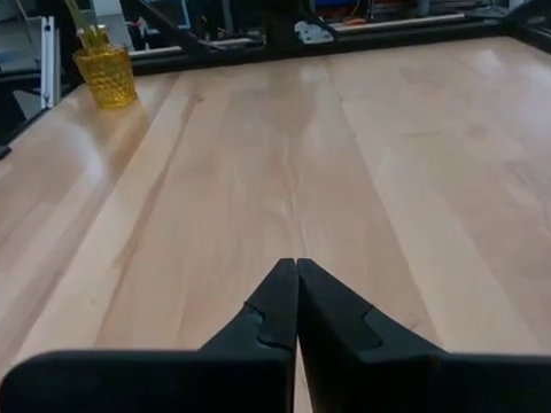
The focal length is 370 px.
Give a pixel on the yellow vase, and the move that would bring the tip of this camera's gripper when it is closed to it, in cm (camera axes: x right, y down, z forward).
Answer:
[106,75], offset (-24.1, -20.0, 39.3)

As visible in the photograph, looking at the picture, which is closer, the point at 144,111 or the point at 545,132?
the point at 545,132

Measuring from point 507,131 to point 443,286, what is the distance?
0.721 ft

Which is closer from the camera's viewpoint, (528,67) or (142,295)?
(142,295)

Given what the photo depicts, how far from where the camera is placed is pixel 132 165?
14.89 inches

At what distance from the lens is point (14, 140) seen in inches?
18.34

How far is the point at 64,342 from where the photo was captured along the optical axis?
0.692ft

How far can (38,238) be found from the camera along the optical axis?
29.4 centimetres

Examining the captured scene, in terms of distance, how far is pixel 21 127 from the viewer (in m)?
0.50

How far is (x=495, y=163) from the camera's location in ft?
1.04

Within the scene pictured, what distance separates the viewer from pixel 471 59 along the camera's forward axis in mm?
540

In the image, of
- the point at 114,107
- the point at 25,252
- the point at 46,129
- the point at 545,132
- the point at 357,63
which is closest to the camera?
the point at 25,252

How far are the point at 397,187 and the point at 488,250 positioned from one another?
0.09m

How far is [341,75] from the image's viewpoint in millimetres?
539

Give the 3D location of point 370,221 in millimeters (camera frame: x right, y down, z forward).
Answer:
(69, 11, 273)

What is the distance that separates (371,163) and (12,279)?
0.30 metres

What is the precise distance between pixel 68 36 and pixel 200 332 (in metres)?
0.60

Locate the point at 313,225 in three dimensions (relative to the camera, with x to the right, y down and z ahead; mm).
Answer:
(28, 14, 276)
